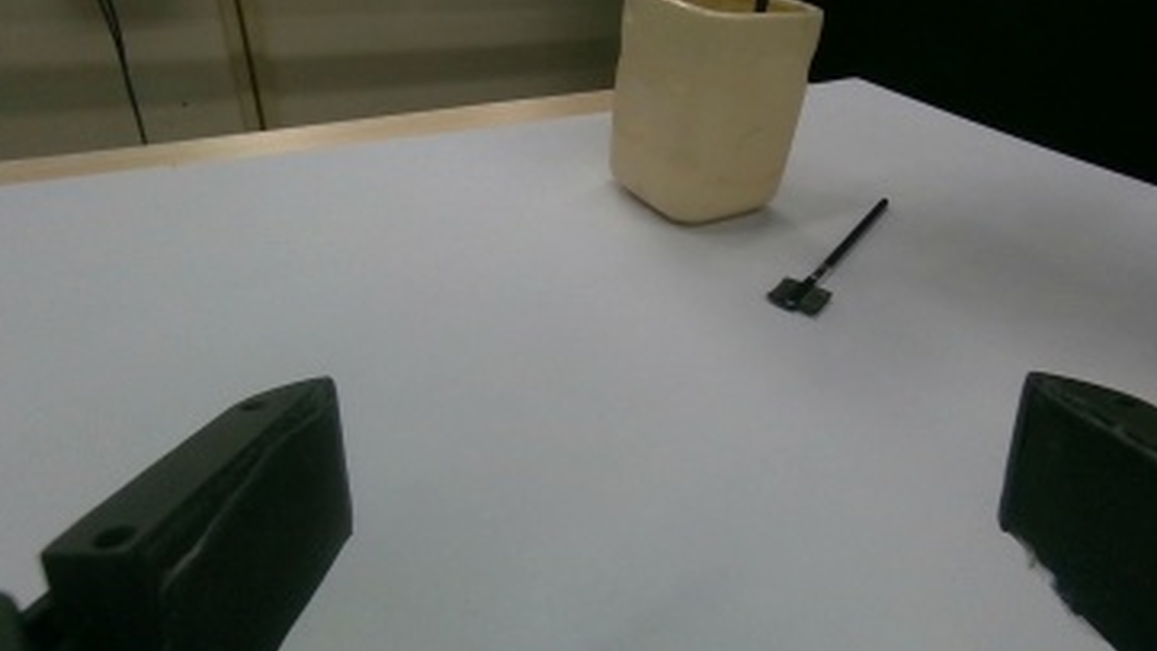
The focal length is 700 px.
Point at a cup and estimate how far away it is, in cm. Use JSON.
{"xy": [713, 75], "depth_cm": 33.1}
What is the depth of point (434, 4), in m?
1.484
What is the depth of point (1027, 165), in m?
0.530
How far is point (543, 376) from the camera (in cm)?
26.9
